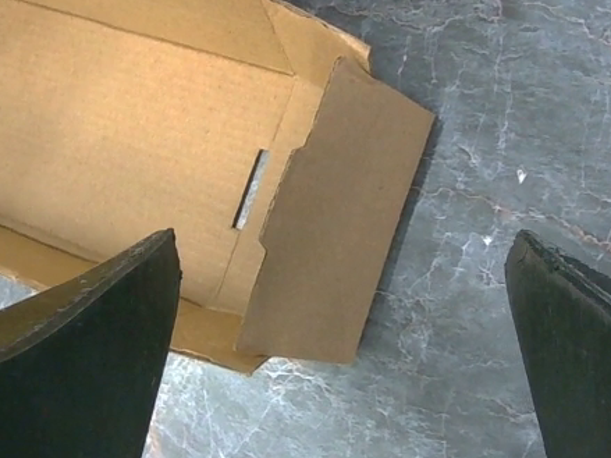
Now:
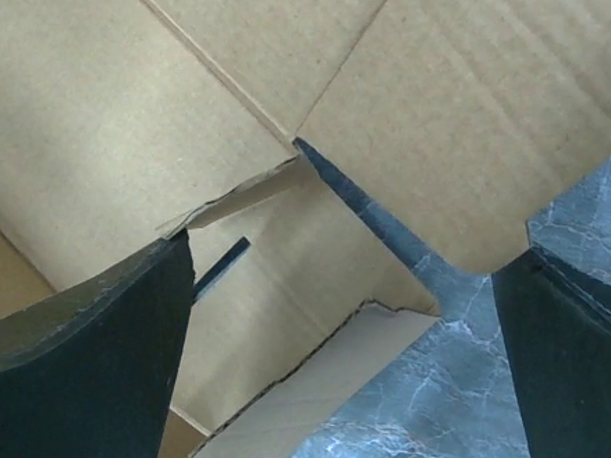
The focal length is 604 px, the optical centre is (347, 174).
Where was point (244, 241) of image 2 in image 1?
moved
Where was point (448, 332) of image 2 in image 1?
hidden
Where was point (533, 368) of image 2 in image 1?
on the gripper
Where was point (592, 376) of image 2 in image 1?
on the gripper
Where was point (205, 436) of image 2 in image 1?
hidden
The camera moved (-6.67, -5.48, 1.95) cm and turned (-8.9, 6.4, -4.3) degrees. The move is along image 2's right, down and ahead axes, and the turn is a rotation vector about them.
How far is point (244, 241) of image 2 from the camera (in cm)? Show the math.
Same point in image 1: it moved, so can't triangulate
Estimated depth ≈ 18.7 cm
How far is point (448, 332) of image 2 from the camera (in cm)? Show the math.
Same point in image 1: hidden, so can't triangulate
Estimated depth ≈ 18.8 cm
